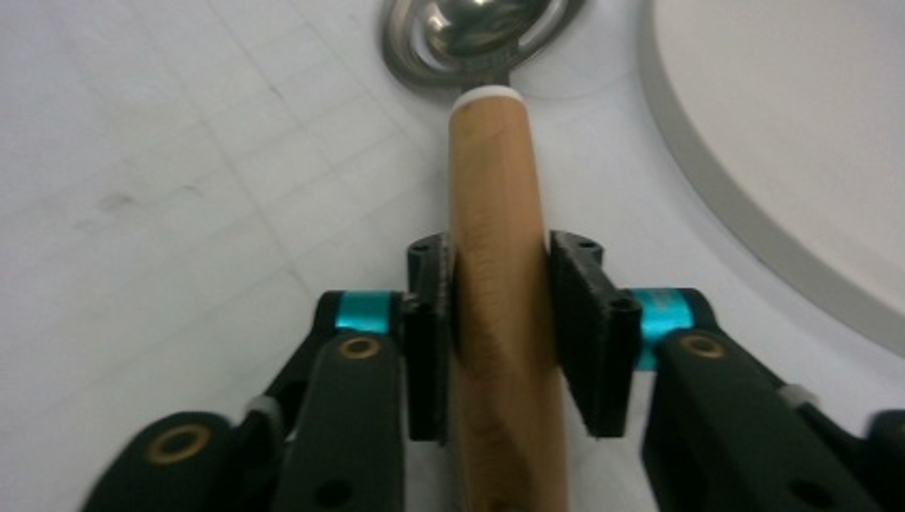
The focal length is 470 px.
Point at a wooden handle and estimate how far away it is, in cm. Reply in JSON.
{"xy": [506, 425], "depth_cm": 7.5}
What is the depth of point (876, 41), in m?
0.131
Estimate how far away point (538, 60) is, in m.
0.147
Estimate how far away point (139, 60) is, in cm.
15.1
